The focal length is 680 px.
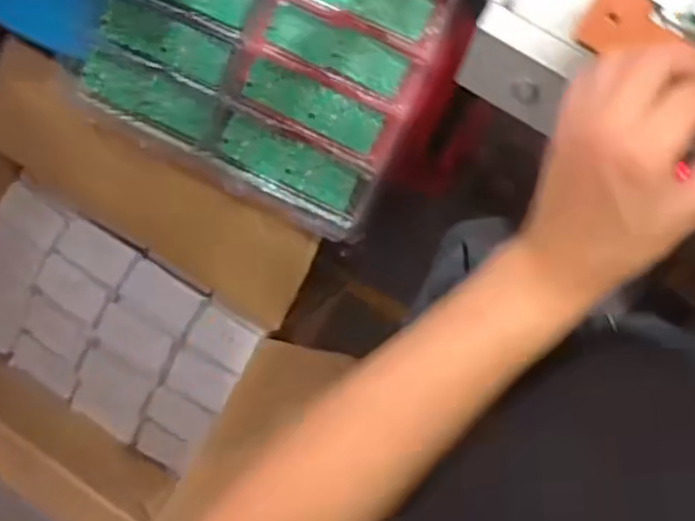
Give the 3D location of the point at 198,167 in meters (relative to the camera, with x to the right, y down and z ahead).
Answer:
(-0.204, -0.137, 0.982)

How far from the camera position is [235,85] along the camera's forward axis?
0.948m

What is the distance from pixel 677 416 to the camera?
1.081ft

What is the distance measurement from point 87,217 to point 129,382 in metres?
0.323

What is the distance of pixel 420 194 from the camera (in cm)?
126.2

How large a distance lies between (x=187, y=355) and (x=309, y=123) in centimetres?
54.6

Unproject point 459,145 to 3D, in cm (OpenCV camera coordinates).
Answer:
(20.6, -21.3, 121.3)

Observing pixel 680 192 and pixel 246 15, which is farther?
pixel 246 15

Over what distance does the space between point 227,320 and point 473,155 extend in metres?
0.528

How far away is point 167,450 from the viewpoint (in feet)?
4.467

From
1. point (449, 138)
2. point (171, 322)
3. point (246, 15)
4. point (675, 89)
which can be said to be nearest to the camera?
point (675, 89)

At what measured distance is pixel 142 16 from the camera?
96.9 centimetres

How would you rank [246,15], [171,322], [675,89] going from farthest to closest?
[171,322] > [246,15] > [675,89]

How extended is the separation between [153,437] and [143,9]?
2.570 feet

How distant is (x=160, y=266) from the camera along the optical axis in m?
1.307

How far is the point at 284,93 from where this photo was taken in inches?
36.93

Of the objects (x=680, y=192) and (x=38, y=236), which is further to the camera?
(x=38, y=236)

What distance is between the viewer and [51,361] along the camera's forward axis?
4.799 feet

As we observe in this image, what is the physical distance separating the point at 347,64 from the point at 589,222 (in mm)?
618

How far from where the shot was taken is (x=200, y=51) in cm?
94.7

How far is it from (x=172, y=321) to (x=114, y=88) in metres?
0.484

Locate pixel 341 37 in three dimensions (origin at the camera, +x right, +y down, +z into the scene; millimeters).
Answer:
(-7, -301, 887)

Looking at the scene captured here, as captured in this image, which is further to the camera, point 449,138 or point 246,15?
point 449,138
